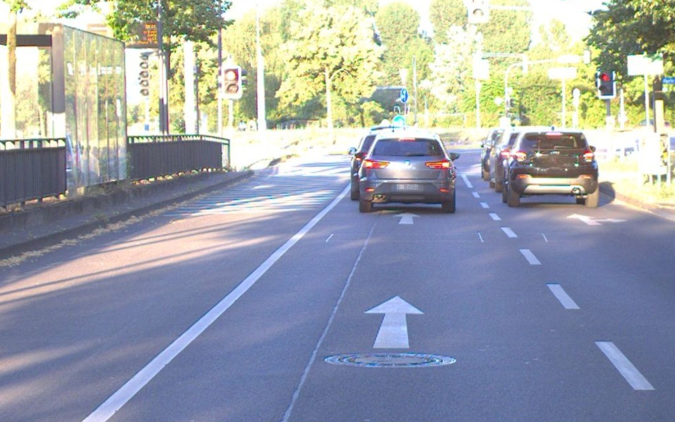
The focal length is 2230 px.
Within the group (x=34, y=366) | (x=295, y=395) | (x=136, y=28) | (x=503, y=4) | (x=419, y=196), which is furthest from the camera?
(x=503, y=4)

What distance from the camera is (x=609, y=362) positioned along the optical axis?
14.8 m

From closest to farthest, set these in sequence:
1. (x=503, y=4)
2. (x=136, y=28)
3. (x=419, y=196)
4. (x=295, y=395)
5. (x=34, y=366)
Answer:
(x=295, y=395), (x=34, y=366), (x=419, y=196), (x=136, y=28), (x=503, y=4)

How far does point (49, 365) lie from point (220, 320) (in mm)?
3286

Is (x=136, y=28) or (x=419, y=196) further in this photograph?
(x=136, y=28)

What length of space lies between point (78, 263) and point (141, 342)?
925cm

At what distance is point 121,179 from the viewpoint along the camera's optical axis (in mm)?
38311

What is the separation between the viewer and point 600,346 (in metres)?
16.0

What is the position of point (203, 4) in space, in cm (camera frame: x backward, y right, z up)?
(-5116, -308, 470)

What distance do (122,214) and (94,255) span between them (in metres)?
7.23

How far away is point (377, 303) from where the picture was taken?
64.1 ft

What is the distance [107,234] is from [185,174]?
16.7 meters

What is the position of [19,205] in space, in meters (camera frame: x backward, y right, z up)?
(-29.10, -4.13, 0.07)

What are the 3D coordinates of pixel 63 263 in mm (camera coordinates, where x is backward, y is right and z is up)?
(-25197, -3083, -580)

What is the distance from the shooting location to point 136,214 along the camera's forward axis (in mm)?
35368

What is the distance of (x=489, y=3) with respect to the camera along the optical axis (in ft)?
231

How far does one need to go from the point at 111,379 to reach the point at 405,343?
115 inches

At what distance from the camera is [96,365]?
1452 centimetres

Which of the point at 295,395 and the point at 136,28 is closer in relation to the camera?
the point at 295,395

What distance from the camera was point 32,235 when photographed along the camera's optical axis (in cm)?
2849

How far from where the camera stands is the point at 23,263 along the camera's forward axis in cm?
2511

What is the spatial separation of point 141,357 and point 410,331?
8.60 ft
